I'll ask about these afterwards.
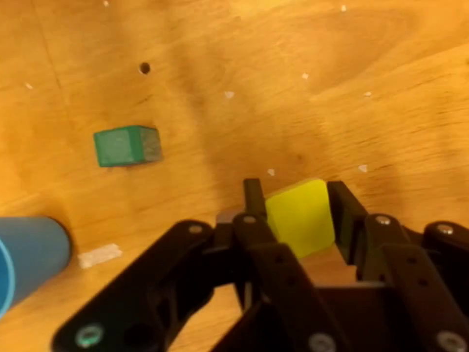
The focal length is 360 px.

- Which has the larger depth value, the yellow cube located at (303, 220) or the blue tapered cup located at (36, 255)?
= blue tapered cup
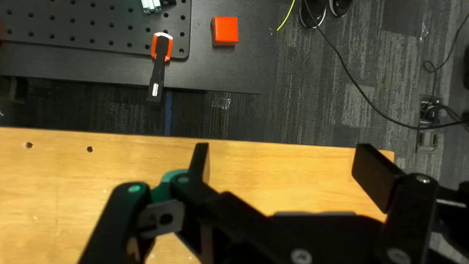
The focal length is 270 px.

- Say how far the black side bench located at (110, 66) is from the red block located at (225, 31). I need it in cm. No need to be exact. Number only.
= 19
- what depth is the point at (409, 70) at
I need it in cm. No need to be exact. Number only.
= 151
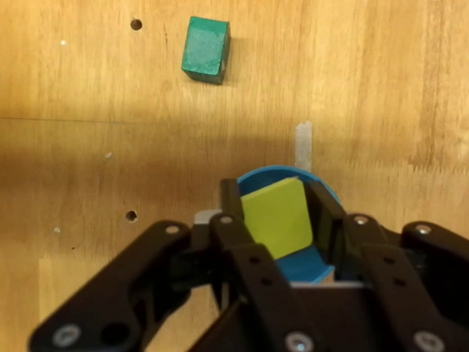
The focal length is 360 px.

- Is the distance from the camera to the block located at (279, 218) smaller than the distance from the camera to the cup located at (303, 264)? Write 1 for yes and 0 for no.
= 1
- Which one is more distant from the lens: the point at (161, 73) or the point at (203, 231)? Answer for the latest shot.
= point at (161, 73)
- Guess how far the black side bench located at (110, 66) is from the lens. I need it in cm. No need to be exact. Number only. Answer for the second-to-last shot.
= 41
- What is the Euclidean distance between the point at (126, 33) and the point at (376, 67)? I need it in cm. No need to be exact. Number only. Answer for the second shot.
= 141
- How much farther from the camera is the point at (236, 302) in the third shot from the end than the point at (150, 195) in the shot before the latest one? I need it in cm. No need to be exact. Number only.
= 20
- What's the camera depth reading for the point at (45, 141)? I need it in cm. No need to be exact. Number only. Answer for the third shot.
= 30
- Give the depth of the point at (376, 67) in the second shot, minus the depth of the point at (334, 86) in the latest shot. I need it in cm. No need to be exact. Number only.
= 116
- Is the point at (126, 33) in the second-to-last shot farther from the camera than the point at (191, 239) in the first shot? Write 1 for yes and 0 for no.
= 1
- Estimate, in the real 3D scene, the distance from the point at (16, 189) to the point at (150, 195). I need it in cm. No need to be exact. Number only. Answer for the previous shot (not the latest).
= 40
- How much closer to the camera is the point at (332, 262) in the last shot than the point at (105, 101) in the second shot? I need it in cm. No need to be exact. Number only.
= 98
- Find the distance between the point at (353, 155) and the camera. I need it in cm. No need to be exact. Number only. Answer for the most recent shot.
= 29
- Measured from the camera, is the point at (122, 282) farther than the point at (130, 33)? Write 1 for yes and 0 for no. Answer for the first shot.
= 0
